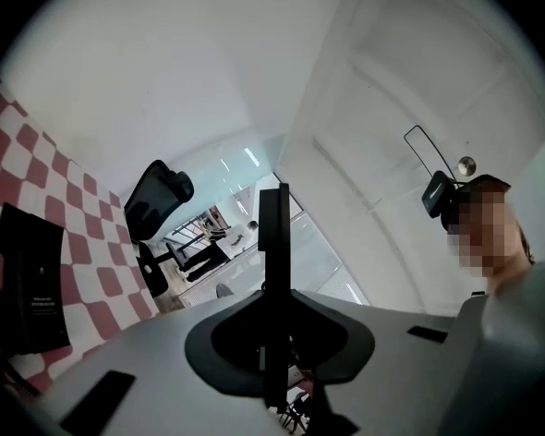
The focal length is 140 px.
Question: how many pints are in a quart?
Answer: two pints

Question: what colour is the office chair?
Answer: black

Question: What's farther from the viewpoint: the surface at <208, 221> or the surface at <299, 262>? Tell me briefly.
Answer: The more distant is the surface at <208, 221>.

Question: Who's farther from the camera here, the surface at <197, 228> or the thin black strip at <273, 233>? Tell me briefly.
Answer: The surface at <197, 228>, by depth.

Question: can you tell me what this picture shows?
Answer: it's a tilted wide-angle view of a bright room with white walls, seen past a gripper, with a patterned cloth on one side and a person on the other.

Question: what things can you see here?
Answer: there's a checked cloth, a black office chair, a dark box or packet, a person with something on their head, and a black and grey gripper.

